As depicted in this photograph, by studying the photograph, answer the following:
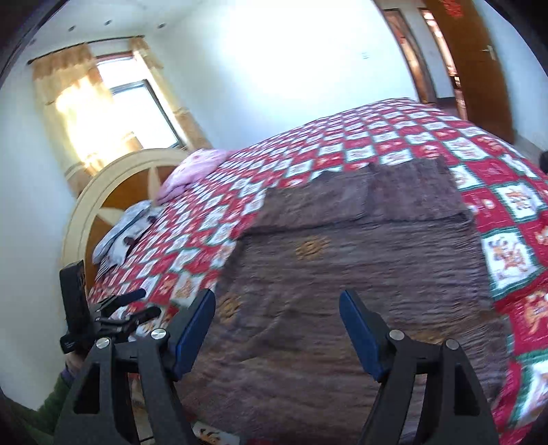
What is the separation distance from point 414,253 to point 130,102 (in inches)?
93.18

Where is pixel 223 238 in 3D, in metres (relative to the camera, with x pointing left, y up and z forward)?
(0.131, -0.008, 0.514)

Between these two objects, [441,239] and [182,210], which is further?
[182,210]

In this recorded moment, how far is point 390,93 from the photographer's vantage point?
1.64 metres

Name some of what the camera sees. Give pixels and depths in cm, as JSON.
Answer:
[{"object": "brown knitted sweater", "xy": [360, 260], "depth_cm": 25.6}, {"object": "curved headboard", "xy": [113, 185], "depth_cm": 115.4}, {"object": "red patchwork bedspread", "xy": [394, 137], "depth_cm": 51.3}, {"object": "pink pillow", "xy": [192, 171], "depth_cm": 137.0}]

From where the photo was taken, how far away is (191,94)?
215.5 cm

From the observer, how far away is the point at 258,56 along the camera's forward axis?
1.74 meters

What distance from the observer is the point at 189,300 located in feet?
1.20

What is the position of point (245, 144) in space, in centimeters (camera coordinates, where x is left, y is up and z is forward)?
(38.8, 115.8, 249.1)

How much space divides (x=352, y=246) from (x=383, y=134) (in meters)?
0.52

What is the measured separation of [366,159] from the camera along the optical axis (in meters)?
0.49

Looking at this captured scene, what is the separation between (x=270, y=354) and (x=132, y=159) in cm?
173.3

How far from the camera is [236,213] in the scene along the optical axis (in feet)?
1.97

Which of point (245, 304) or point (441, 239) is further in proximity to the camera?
point (245, 304)

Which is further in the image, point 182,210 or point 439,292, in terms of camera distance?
point 182,210

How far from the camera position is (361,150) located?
1.771ft

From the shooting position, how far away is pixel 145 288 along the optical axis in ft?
1.54

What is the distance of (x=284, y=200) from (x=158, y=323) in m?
0.38
